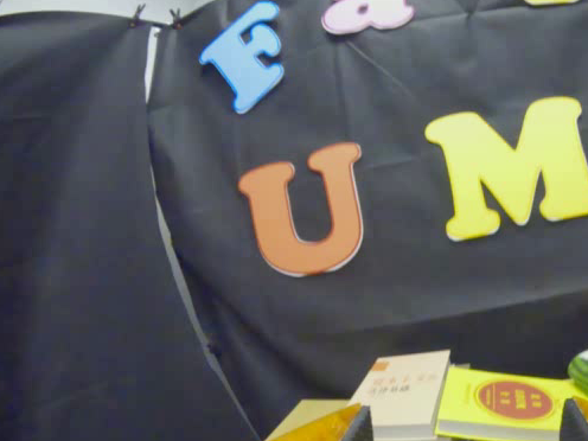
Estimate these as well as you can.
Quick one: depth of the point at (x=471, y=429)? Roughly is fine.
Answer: It's 16 in away.
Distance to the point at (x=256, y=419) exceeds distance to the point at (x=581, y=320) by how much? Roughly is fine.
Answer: by 19 in
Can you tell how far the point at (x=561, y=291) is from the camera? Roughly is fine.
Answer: 23 in or so.
